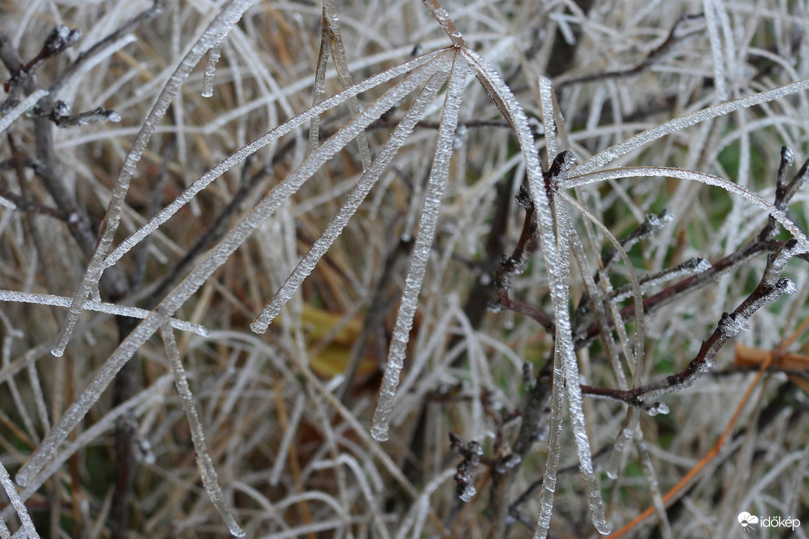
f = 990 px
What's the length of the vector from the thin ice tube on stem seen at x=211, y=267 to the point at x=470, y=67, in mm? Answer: My estimate is 86 mm.
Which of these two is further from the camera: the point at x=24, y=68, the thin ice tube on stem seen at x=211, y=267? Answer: The point at x=24, y=68 sits farther back.
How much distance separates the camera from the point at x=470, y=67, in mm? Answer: The depth is 259 mm.
